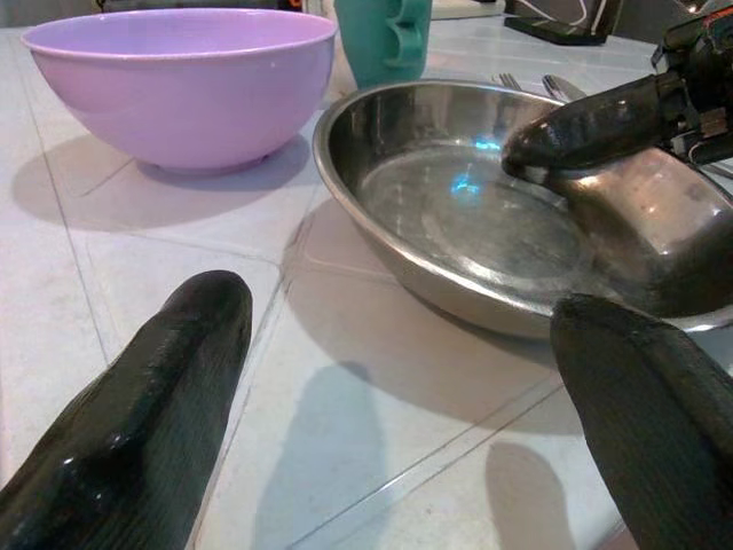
Let me know the depth of the point at (715, 109). Give it in millimeters. Reply in plain English.
Measured from the camera, the point at (715, 109) is 175 millimeters away.

Let me know the depth of the point at (399, 355). Give it in millimeters. Reply in plain English.
Measured from the camera, the point at (399, 355) is 142 millimeters away.

Let me know the depth of the point at (416, 339). Give it in millimeters. Reply in plain English.
Measured from the camera, the point at (416, 339) is 148 millimeters away.

Let me know the depth of the point at (26, 262). Give it in millimeters. Reply in plain English.
Measured from the camera, the point at (26, 262) is 177 millimeters away.

Let me know the depth of the point at (278, 130). Give it in millimeters. Reply in plain English.
Measured from the camera, the point at (278, 130) is 212 millimeters away.

Let me know the depth of the point at (217, 110). Give it in millimeters. Reply in plain English.
Measured from the camera, the point at (217, 110) is 188 millimeters away.

How far away does the point at (179, 374) sit from the point where this was shot? Give it in millimeters. Reply in plain English.
The camera depth at the point at (179, 374) is 65 millimeters.

